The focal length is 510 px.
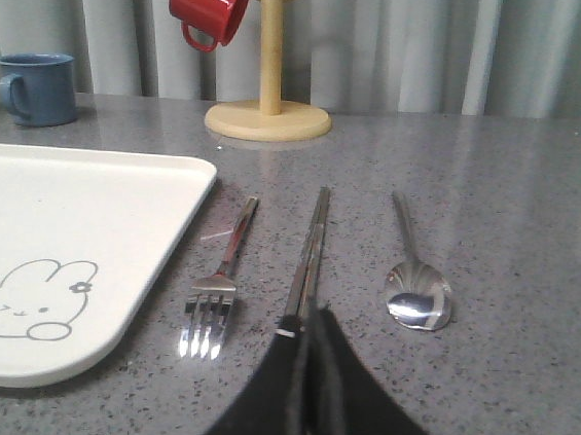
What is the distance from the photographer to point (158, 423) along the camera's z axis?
0.202 m

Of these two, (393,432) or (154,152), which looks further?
(154,152)

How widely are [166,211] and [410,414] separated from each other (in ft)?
0.757

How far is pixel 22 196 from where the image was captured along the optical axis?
387 mm

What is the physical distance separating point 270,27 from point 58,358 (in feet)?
1.413

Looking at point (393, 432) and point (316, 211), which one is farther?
point (316, 211)

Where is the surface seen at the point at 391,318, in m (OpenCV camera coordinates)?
(0.053, 0.053, 0.266)

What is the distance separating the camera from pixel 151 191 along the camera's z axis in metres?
0.403

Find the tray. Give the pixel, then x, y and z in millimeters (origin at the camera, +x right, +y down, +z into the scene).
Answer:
[67, 214], at (-158, -2, 364)

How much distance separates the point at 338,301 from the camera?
27.9 cm

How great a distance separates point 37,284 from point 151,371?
0.101 metres

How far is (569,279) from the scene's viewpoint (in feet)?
1.009

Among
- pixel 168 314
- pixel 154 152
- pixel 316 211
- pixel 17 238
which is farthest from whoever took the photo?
pixel 154 152

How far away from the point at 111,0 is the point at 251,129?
0.284 metres

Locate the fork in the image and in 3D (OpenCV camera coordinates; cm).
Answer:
[221,276], at (-3.9, 3.3, 28.6)

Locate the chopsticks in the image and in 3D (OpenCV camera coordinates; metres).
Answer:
[313,246], at (0.015, 0.019, 0.333)

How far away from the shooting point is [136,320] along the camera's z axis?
260 millimetres

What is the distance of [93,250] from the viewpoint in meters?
0.318

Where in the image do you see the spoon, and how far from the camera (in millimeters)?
(418,287), 292 millimeters

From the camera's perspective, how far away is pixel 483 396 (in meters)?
0.219

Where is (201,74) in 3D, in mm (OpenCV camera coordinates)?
(-123, -196, 698)
